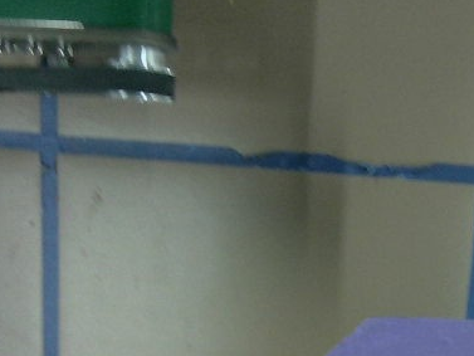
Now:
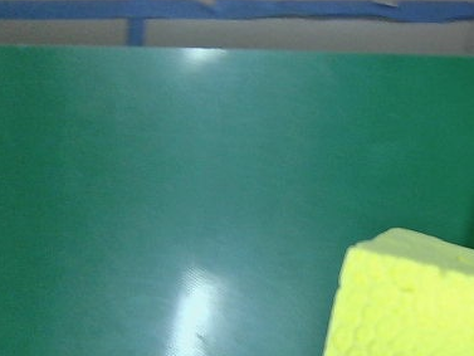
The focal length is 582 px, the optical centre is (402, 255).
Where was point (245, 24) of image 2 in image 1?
out of view
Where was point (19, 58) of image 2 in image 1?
out of view
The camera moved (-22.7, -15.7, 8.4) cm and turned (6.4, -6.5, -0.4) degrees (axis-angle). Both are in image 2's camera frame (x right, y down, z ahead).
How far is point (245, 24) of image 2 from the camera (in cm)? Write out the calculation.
Match in image 1: out of view, so can't triangulate
Estimated depth ~ 27.9 cm
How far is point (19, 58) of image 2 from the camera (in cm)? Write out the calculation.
Match in image 1: out of view, so can't triangulate
Estimated depth ~ 22.2 cm
